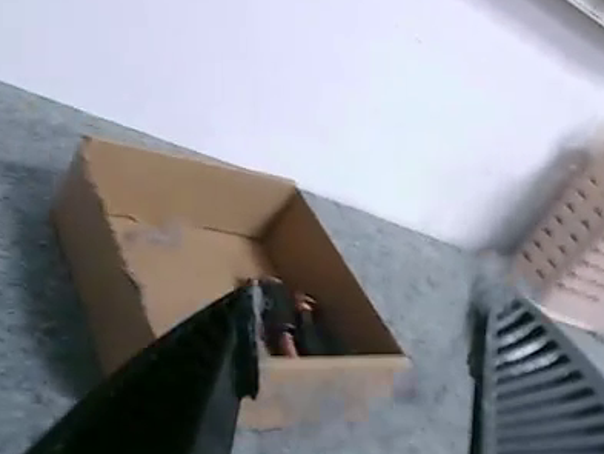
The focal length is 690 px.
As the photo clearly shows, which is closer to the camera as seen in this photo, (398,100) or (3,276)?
(3,276)

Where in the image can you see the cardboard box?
[134, 247]

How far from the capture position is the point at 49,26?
464 millimetres

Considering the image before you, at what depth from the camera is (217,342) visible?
0.12 meters

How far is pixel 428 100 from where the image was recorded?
59.6 cm

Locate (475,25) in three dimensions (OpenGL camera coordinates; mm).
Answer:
(142, 165, -564)

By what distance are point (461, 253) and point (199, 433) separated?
2.131 ft

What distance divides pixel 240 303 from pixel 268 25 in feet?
1.37

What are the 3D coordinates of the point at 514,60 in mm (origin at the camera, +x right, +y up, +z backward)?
(183, 143, -595)

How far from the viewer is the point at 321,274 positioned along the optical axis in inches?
17.49

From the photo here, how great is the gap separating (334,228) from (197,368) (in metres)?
0.48

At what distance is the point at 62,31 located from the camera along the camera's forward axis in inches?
18.42

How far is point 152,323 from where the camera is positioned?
11.66 inches

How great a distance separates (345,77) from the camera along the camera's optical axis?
558mm

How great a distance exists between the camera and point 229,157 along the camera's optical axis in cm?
57.1

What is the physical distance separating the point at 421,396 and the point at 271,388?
0.17 m

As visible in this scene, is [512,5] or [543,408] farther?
[512,5]

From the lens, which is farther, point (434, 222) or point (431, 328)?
point (434, 222)
